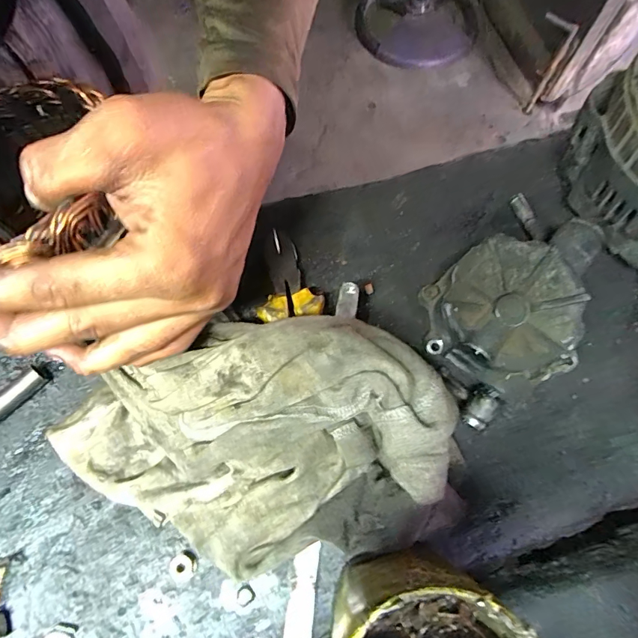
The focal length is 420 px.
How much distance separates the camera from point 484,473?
25.2 centimetres

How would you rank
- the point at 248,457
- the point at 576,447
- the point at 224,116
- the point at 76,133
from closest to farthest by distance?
the point at 76,133
the point at 224,116
the point at 248,457
the point at 576,447

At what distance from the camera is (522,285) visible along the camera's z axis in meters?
0.238

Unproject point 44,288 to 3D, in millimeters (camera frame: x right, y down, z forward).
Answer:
(-105, -12, 161)

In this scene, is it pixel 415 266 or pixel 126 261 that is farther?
pixel 415 266

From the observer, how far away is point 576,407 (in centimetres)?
27.4

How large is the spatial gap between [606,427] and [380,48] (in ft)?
5.179

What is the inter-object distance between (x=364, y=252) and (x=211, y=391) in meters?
0.152

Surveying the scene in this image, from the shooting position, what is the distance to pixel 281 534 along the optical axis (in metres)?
0.224

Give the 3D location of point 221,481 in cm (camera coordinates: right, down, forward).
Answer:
(-5.6, 9.3, 24.0)

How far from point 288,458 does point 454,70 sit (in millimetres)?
1591

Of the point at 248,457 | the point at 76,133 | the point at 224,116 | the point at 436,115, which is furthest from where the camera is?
the point at 436,115

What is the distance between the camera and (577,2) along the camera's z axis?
3.569 feet

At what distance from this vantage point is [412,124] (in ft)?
4.683

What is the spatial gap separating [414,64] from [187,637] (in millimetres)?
1696

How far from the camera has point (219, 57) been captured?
0.220m

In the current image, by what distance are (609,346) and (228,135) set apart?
0.904 ft

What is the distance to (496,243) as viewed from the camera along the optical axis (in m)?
0.243

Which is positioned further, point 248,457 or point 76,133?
point 248,457

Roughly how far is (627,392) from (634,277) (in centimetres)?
8.3

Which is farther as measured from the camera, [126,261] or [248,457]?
[248,457]

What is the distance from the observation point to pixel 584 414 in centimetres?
27.2

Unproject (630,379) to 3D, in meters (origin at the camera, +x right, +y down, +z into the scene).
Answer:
(0.201, 0.039, 0.272)
